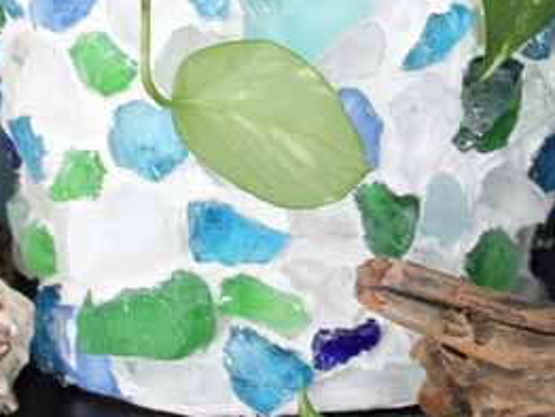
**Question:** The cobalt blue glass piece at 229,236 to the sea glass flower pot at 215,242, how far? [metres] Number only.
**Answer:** 0.005

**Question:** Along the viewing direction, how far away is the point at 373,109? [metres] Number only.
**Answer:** 0.759

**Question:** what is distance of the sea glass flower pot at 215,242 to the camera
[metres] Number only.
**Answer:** 0.763

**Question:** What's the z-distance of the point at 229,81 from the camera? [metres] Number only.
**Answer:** 0.693

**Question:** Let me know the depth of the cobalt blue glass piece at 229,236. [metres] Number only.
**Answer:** 0.762

